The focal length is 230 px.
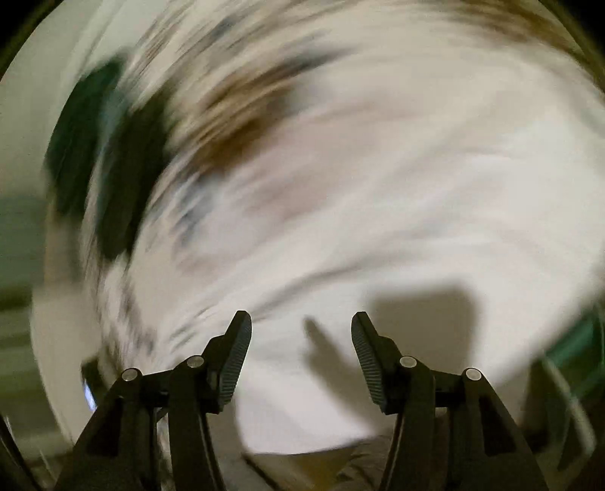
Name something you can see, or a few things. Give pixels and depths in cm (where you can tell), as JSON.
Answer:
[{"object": "pants", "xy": [416, 234], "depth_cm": 10.7}, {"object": "dark green cloth", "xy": [94, 159]}]

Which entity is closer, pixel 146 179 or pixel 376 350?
pixel 376 350

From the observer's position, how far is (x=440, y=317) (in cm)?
10.5

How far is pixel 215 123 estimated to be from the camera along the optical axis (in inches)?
6.38

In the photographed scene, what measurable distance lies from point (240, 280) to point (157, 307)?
15.0cm

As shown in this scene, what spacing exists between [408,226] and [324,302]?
2.55 inches

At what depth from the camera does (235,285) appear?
6.36 inches

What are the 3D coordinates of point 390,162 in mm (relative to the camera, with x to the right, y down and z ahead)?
(46, -47, 106)

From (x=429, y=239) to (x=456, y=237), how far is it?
0.049 feet

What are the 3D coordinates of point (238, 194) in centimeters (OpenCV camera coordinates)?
(-4.2, -4.1, 14.9)

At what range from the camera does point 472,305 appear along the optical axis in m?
0.10

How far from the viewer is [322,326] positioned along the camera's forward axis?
0.455 ft

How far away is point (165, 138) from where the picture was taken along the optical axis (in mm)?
207

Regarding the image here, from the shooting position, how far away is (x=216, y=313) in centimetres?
17.5

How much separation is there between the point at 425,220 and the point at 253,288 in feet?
0.38

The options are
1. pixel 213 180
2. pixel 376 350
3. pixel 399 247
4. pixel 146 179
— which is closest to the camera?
pixel 376 350

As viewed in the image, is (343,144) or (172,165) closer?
(343,144)

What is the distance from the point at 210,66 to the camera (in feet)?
0.54
